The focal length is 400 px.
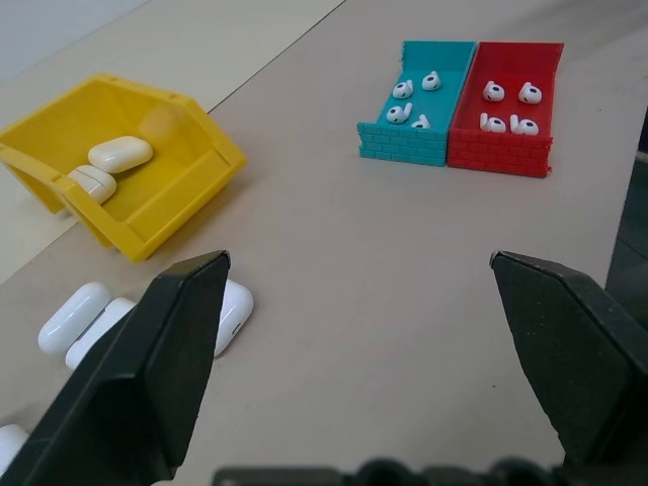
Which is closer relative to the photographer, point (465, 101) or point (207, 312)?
point (207, 312)

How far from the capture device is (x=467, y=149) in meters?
0.293

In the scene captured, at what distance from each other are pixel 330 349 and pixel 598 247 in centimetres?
17.5

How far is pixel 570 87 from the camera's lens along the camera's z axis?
13.61 inches

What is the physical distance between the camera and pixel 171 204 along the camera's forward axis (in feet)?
0.930

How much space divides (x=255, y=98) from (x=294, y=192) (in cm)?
16.3

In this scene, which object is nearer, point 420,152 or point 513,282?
point 513,282

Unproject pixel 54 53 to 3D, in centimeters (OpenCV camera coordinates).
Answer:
(-41.5, -29.8, 61.0)

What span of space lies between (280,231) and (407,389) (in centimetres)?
14.2

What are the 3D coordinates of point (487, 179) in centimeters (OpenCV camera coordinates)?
(12.2, -4.9, 29.5)

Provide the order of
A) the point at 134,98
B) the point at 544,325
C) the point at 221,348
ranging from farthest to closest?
1. the point at 134,98
2. the point at 221,348
3. the point at 544,325

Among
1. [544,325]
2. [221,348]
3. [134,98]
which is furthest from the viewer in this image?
[134,98]

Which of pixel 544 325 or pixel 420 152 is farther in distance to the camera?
pixel 420 152

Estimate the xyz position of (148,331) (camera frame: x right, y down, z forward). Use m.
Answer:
(-0.028, 0.014, 0.064)

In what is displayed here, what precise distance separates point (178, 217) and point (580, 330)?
26.4cm

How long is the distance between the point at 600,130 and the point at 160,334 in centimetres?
35.7

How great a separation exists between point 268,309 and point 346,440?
0.092m

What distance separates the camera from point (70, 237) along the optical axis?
0.325 m

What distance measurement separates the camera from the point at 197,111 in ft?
0.974

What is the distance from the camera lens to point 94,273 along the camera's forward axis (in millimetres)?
295

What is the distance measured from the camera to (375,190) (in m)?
0.306

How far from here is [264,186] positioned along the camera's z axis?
32.7 centimetres

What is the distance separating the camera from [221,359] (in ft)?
0.772
